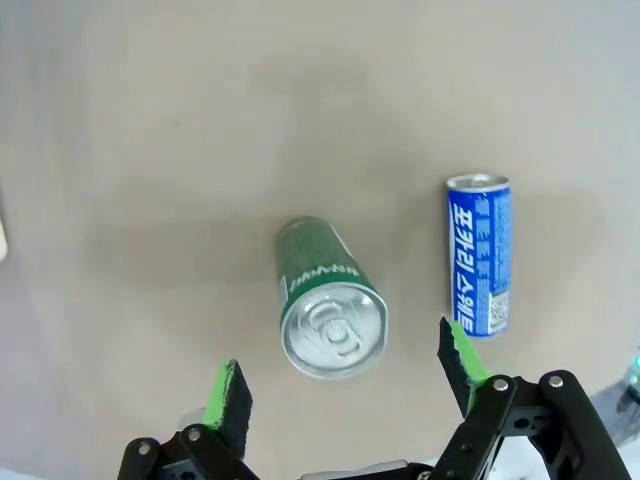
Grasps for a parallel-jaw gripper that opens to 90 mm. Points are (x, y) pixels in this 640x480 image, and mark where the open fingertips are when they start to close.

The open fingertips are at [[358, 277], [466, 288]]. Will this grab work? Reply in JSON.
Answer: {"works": false, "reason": "finger_hits_object"}

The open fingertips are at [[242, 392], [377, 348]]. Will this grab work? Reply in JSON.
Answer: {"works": false, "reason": "slips"}

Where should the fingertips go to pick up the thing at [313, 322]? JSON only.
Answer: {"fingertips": [[262, 327], [391, 283]]}

